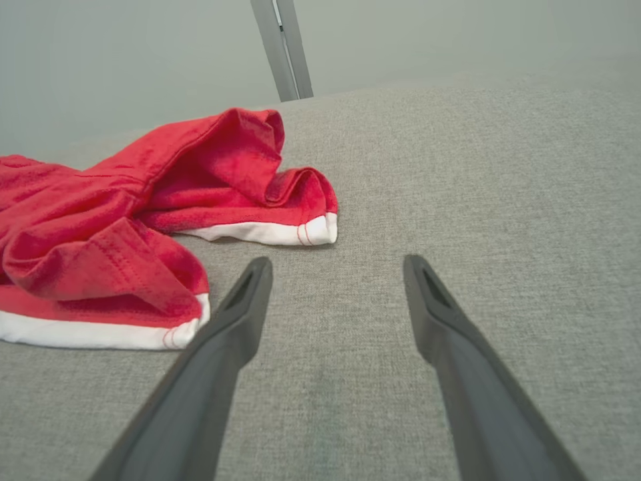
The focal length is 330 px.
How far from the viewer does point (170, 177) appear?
0.717ft

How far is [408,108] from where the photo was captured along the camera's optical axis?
0.979ft

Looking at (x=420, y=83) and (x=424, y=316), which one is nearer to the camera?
(x=424, y=316)

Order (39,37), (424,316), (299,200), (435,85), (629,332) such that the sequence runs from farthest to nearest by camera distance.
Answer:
(39,37) > (435,85) > (299,200) > (629,332) > (424,316)

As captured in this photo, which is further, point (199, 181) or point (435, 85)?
point (435, 85)

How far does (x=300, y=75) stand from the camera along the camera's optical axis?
677 mm

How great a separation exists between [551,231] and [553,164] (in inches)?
2.43

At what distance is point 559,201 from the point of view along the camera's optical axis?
0.180 metres

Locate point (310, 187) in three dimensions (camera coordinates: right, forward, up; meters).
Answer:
(-0.006, 0.209, 0.034)

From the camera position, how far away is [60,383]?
0.165 m

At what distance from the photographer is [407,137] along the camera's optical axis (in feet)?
0.834

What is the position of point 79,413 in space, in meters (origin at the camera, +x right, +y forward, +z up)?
(-0.113, 0.152, -0.081)

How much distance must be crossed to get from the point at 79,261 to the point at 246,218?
0.281 feet

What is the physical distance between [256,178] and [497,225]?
0.141 metres

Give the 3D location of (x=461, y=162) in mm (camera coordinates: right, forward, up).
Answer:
(95, 219, 53)

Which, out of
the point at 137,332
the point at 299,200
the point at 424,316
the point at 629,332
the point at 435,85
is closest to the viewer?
the point at 424,316

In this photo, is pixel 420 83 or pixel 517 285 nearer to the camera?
pixel 517 285

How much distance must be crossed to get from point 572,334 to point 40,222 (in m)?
0.273

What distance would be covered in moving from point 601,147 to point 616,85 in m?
0.115

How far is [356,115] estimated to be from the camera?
0.304 metres

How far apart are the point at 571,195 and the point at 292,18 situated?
1.994 ft

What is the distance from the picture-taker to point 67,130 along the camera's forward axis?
80.4 cm

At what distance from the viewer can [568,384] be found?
0.120 metres
